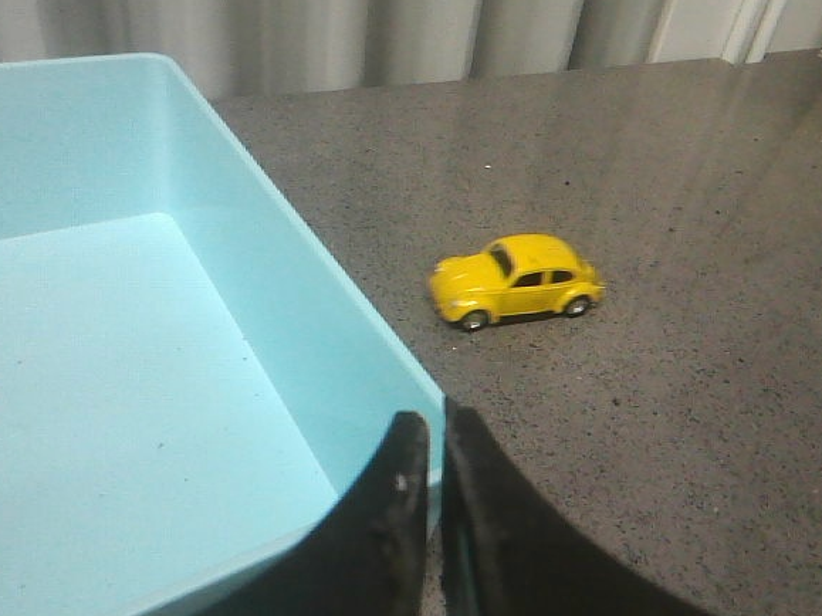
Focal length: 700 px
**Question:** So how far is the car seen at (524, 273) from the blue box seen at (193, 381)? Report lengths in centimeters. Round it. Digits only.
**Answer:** 18

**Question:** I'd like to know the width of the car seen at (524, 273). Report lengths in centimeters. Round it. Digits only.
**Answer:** 5

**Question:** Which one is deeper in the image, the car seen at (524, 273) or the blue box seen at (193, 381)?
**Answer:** car

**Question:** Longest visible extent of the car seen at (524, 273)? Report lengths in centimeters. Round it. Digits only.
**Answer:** 10

